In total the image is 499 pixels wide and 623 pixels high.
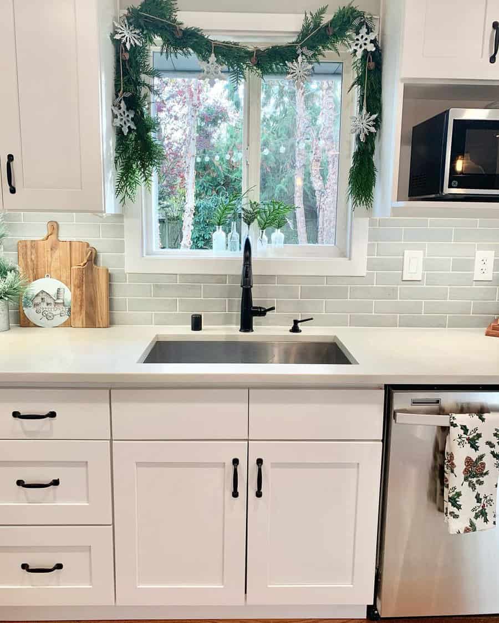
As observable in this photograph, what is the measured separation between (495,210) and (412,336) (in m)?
0.57

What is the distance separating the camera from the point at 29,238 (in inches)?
81.2

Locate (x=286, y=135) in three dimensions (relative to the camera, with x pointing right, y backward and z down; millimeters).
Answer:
(161, -2107, -758)

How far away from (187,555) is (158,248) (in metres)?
1.23

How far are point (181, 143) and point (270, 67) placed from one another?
48 centimetres

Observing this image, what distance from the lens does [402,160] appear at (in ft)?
6.63

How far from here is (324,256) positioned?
2.18m

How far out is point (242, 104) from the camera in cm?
209

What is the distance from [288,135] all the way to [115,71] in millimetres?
739

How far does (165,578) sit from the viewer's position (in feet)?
5.40

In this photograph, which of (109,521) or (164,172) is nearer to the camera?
(109,521)

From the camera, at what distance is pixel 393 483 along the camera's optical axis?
5.21ft

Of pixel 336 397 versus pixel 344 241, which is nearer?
pixel 336 397

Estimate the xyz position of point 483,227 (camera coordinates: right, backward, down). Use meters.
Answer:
(1.00, -2.09, -0.36)

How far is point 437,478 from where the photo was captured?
158cm

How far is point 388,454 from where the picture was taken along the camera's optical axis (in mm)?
1579

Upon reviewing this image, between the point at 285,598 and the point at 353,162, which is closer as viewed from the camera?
the point at 285,598

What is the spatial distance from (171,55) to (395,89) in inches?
35.0

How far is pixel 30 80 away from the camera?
5.39ft

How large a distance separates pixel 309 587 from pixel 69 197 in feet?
5.18

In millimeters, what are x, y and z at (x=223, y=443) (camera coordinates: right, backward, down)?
(-84, -1567, 425)
